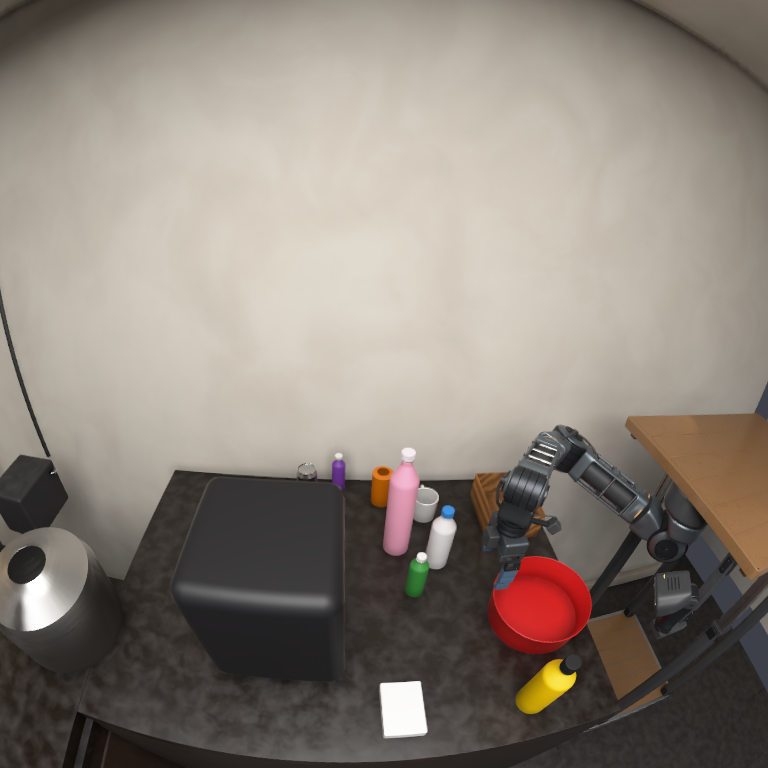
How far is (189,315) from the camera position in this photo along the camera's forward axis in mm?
1029

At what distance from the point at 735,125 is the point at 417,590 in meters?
1.869

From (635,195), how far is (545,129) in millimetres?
357

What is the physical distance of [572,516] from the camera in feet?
5.124

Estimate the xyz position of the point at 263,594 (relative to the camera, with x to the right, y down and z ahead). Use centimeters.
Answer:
(-18.8, 32.8, 53.7)

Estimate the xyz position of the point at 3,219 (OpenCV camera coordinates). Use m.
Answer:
(-1.256, -0.543, 0.788)

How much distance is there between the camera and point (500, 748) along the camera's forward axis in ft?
1.929

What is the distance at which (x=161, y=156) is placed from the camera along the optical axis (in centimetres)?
81.0

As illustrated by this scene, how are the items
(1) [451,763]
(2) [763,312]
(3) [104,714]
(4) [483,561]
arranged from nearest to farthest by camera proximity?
(3) [104,714], (1) [451,763], (4) [483,561], (2) [763,312]

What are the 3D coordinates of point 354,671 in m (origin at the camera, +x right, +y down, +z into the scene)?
(-0.068, 0.659, 0.739)

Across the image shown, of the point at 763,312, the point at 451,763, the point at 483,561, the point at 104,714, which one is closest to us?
the point at 104,714

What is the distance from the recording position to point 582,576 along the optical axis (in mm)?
1844

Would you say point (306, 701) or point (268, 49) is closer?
point (306, 701)

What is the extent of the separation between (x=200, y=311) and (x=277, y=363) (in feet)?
0.896

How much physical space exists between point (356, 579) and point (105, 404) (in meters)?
1.018

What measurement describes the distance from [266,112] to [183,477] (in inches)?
46.71

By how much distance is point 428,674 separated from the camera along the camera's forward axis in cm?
74.0

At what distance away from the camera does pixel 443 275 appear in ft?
3.394

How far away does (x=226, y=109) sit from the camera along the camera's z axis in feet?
2.546

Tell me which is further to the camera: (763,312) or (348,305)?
(763,312)

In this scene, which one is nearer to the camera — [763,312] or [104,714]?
[104,714]

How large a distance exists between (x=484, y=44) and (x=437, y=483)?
138.0cm

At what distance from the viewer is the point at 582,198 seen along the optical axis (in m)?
0.941
